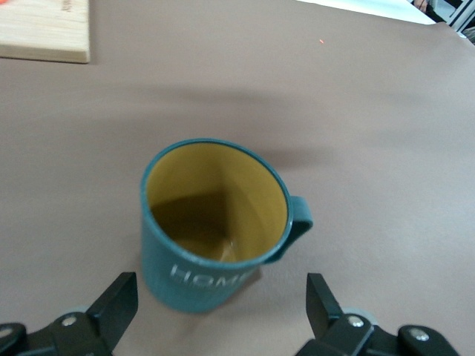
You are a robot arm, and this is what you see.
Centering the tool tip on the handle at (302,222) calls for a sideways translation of 4.9 cm to the right.
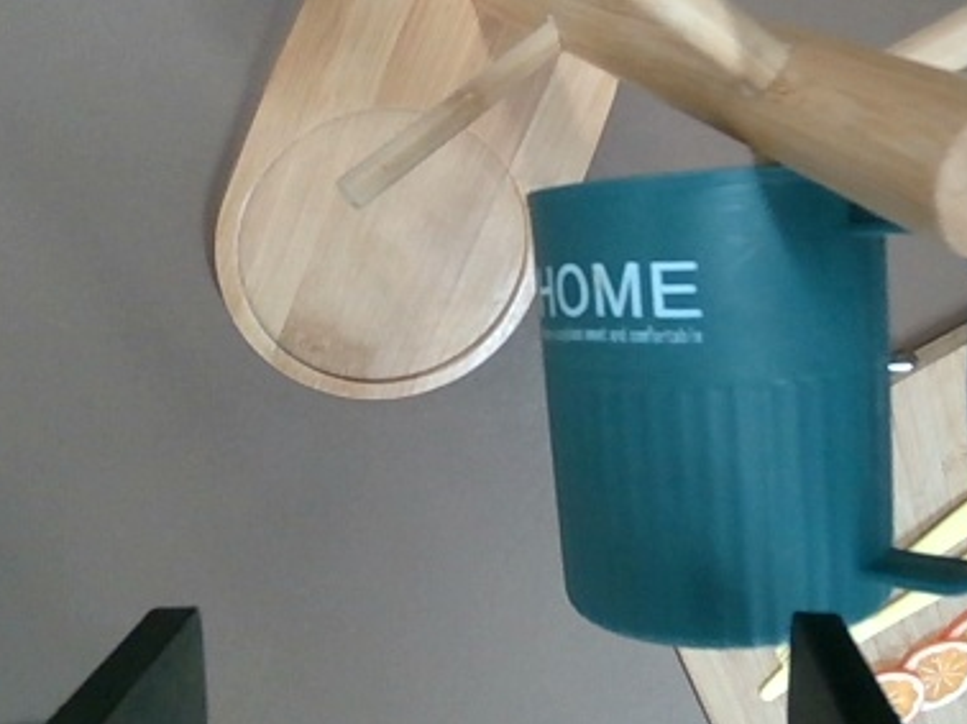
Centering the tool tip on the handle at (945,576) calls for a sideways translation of 8.9 cm to the right.
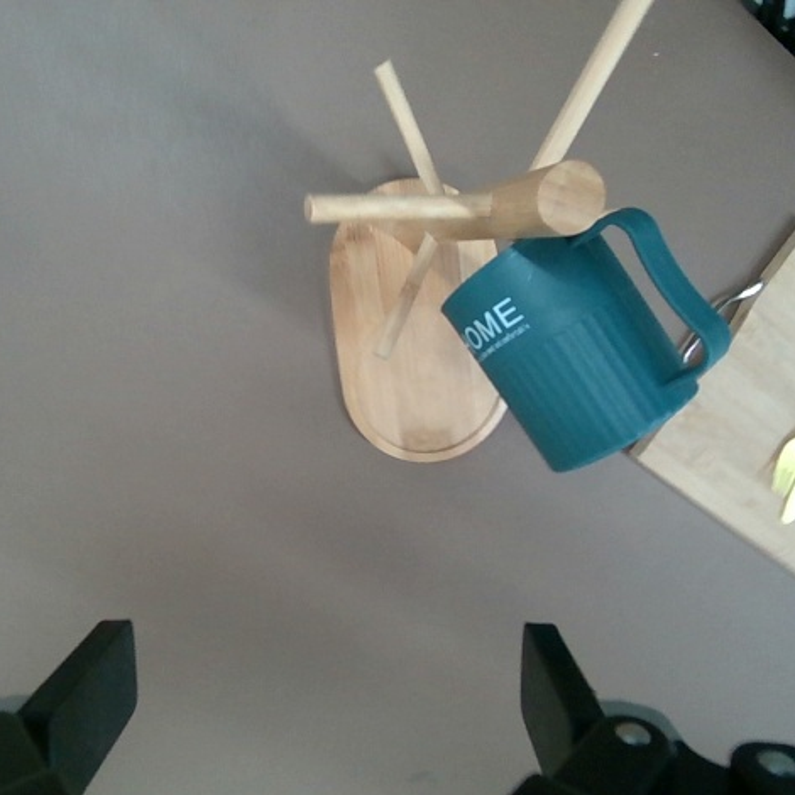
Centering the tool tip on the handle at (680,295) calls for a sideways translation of 13.2 cm to the right.
